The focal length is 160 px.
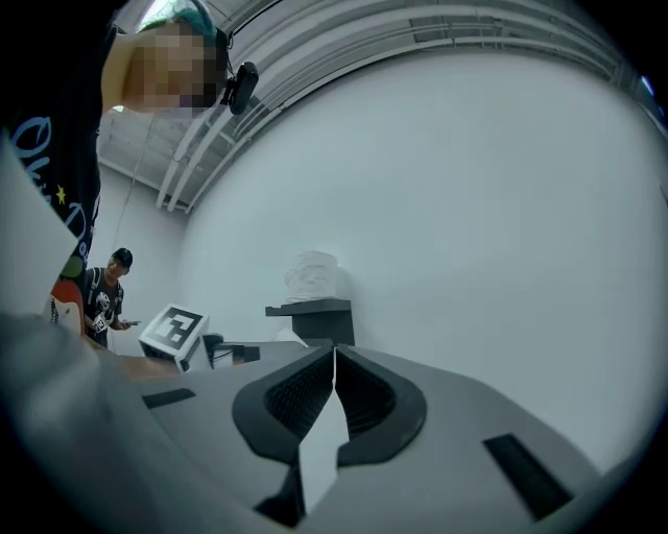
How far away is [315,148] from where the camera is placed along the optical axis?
1.889ft

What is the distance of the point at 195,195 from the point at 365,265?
2464 mm

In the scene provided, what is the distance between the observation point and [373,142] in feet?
1.412

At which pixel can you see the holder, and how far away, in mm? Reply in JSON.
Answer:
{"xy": [313, 312], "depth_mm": 266}

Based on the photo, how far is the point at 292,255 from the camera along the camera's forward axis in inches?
18.27

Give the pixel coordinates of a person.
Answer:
(104,296)

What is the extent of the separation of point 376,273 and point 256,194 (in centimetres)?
73.3

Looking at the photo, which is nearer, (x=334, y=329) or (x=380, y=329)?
(x=380, y=329)

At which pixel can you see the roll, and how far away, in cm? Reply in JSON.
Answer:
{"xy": [311, 274], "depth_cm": 29.3}

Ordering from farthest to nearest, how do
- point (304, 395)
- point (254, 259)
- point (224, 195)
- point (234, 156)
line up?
point (234, 156)
point (224, 195)
point (254, 259)
point (304, 395)

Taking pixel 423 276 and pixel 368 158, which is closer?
pixel 423 276

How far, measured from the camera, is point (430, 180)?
312 mm

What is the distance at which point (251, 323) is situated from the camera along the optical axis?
48.9cm

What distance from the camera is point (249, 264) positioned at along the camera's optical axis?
1.881ft

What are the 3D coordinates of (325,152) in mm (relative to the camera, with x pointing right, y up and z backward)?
(-38, 436, -533)

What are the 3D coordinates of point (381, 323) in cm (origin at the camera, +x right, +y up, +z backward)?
(9.2, -11.5, -29.5)

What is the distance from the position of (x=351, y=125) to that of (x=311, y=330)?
0.747 m

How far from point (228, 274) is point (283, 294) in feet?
1.351

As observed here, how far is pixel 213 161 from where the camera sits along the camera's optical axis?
135.3 cm

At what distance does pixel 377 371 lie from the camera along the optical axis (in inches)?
2.56
